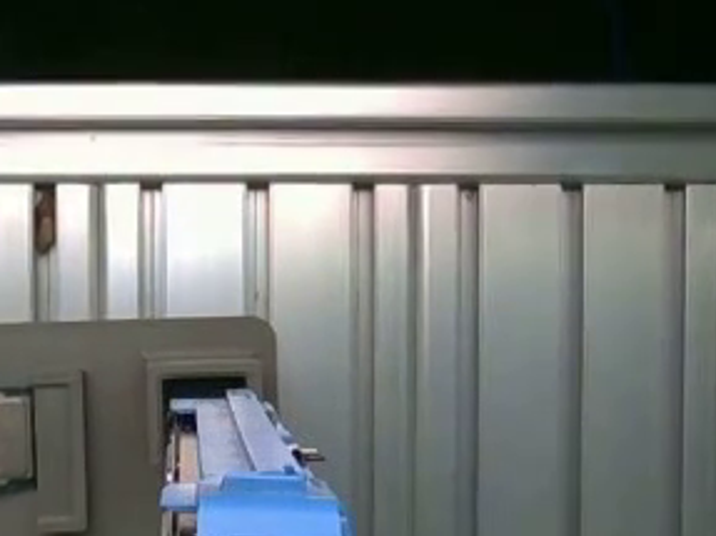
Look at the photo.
### Okay, the surface at 36,400 versus the slatted metal table @ 647,462: which one's closer to the camera?
the surface at 36,400

### Depth of the surface at 412,285 from the viewer in metres?
0.383 m

### I want to know how far the surface at 697,175 is from the camera. [metres]
0.403 m

### Relative to the surface at 150,280, how far back does the surface at 560,6 sit in metres?
0.840 m

### From the camera's point of view, is the surface at 694,514 more than 1 m away?
no

### Is the surface at 278,168 less than 0.8 m away from where the picture was taken?
yes

### Measure the straight-line distance from the slatted metal table @ 647,462 to the surface at 560,6. [metres]
0.899 m

